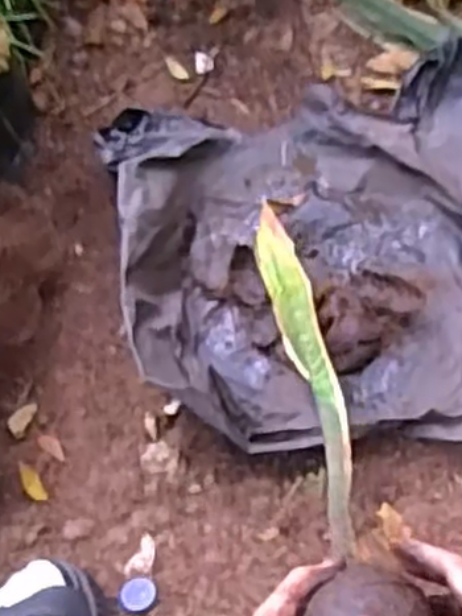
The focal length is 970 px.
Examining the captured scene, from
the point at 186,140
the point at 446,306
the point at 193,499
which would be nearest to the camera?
the point at 193,499

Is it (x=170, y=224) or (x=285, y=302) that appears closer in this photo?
(x=285, y=302)

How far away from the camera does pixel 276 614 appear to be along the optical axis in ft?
1.527

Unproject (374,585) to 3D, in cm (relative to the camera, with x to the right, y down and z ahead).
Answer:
(6.9, 13.4, 46.1)

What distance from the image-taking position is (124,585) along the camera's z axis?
2.661ft

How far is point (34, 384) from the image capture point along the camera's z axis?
95.5 cm

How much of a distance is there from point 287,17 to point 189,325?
41.1cm

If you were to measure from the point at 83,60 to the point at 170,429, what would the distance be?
0.476 metres

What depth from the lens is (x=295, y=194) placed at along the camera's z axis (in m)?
1.040

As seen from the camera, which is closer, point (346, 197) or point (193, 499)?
point (193, 499)

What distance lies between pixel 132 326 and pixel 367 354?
0.732 ft

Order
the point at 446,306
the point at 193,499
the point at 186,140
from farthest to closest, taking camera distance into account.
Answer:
the point at 186,140 → the point at 446,306 → the point at 193,499

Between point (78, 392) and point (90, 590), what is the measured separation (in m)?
0.230

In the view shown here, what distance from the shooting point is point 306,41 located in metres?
1.134

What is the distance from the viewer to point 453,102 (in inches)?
40.76

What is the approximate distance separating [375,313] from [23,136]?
43.3cm

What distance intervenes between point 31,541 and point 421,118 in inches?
23.32

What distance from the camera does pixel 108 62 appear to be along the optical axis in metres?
1.141

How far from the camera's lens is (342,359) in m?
0.907

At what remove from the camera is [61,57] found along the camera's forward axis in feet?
3.738

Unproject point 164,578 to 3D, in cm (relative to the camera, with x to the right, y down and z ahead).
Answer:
(-5.6, 22.9, 81.0)

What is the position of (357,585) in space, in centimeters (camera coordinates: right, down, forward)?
(6.1, 13.4, 46.1)
